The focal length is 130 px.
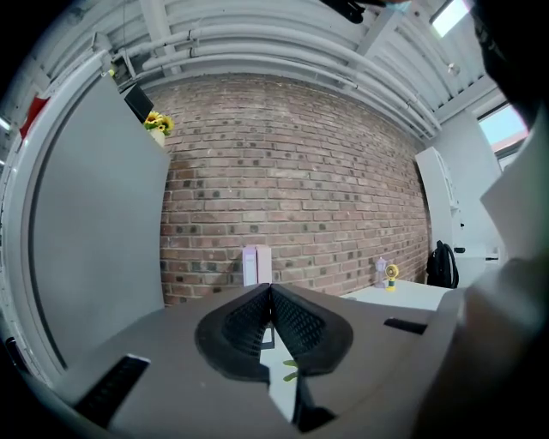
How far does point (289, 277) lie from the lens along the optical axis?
0.62 meters

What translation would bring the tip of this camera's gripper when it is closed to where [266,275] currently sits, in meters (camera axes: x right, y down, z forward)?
(-0.032, 0.110, 0.246)

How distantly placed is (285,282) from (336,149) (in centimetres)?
91.5

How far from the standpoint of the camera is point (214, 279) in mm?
551

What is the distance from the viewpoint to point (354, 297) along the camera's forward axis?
1.978 feet

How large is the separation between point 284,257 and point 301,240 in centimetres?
12.5

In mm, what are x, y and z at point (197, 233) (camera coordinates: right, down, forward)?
(-372, 70, 569)

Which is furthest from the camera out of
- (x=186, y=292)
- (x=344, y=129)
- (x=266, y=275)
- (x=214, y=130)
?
(x=344, y=129)

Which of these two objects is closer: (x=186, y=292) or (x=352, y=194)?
(x=186, y=292)

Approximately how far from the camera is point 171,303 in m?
0.49

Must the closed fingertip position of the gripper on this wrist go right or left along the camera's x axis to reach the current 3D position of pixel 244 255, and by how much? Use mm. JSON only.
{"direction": "left", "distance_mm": 92}

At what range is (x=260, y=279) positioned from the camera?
351 mm

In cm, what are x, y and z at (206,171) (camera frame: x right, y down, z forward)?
(-36.4, -25.8, 61.8)

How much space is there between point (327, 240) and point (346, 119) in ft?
3.54

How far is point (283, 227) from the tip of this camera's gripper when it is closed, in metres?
0.54

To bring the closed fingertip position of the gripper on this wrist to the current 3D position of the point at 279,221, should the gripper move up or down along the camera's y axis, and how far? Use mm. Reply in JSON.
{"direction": "up", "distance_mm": 42}

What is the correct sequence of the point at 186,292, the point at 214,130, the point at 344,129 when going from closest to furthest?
the point at 186,292, the point at 214,130, the point at 344,129

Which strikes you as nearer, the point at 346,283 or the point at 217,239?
the point at 217,239

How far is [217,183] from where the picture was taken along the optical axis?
24.40 inches

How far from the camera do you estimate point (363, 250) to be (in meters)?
0.72

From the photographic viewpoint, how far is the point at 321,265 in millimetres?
655

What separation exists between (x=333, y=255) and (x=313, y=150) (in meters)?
0.65

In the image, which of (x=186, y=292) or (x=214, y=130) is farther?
(x=214, y=130)

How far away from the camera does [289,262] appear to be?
0.63 metres

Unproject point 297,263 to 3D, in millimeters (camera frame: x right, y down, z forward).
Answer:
(114, 226, 633)

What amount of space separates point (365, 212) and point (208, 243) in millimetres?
959

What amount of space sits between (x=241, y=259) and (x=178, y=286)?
358 millimetres
